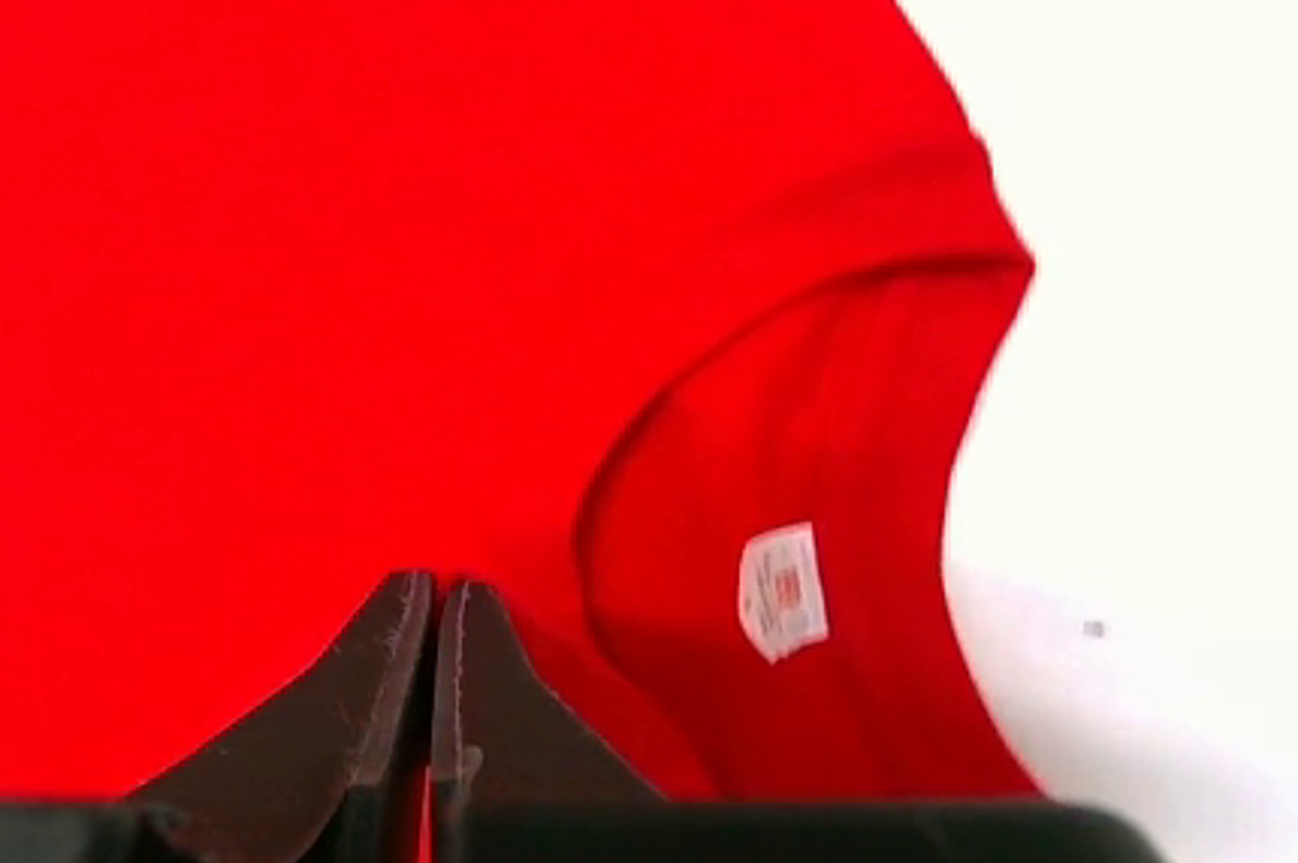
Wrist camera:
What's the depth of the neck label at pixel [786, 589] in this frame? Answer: Somewhere near 26.8 cm.
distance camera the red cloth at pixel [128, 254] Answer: Maybe 32.0 cm.
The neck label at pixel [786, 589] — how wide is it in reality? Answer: My estimate is 2.0 cm.
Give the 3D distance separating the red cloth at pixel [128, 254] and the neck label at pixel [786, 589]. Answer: It comes to 19.3 cm.
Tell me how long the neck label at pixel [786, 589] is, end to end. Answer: Approximately 2.8 cm.
